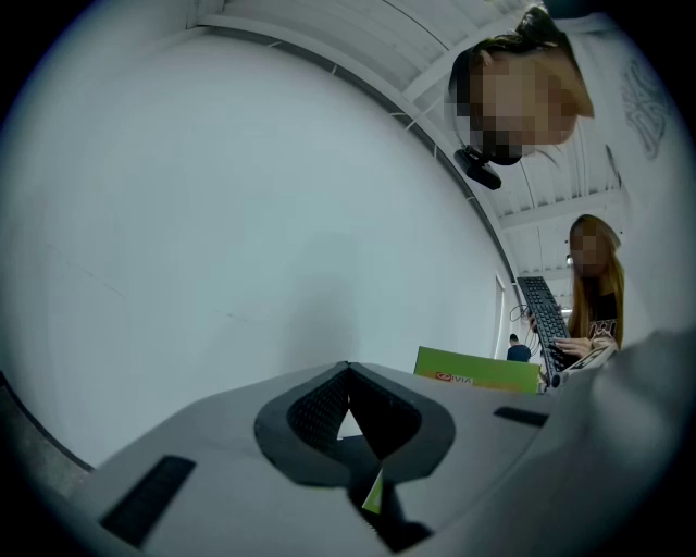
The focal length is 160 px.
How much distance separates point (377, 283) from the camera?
691mm

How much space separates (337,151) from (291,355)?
882 millimetres

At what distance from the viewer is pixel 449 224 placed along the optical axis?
3.755 feet

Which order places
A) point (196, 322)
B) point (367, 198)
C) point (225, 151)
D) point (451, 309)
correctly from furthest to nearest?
point (451, 309) → point (367, 198) → point (225, 151) → point (196, 322)

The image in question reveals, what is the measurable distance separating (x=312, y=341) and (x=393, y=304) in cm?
39.3

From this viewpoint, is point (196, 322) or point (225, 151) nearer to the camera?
point (196, 322)

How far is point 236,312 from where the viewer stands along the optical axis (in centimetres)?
41.8

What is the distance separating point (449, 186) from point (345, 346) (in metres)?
1.68

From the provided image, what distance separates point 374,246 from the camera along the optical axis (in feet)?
2.31

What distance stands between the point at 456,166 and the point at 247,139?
68.92 inches

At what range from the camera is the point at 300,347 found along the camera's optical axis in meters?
0.50

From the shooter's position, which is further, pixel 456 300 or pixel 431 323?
pixel 456 300

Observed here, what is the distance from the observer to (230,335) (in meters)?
0.40

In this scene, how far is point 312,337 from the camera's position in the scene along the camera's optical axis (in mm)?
525

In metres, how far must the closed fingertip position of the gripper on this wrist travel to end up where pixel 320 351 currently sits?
0.47

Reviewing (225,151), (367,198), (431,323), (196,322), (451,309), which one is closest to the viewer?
(196,322)

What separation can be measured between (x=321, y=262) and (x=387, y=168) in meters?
0.73

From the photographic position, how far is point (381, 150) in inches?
32.72

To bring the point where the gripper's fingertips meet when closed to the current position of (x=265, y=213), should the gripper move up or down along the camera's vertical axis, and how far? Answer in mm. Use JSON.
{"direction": "up", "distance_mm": 274}

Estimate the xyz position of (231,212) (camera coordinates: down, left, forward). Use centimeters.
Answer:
(-21.3, 36.1, 43.0)

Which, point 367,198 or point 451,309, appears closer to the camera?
point 367,198

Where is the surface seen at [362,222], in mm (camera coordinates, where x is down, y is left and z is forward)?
(-252, -69, 685)

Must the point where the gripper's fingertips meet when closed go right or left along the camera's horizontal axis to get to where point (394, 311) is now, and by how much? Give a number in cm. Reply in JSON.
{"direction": "right", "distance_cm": 20.8}

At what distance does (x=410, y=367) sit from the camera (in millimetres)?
749

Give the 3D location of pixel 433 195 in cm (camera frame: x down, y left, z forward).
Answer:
(-64.4, -65.2, 107.2)

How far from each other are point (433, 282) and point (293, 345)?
0.83 metres

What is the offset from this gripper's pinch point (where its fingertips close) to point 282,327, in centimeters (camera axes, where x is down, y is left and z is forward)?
(9.4, 20.8, 36.9)
